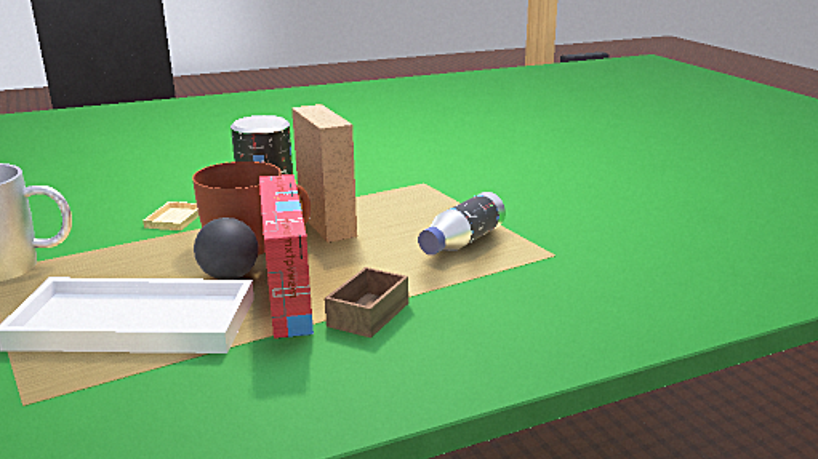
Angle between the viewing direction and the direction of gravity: 67°
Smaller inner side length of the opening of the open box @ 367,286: 0.04 metres
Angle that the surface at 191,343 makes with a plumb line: 0°
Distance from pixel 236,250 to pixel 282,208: 0.09 metres
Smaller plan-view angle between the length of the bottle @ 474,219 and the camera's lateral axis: 52°
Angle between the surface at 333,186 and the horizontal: 90°
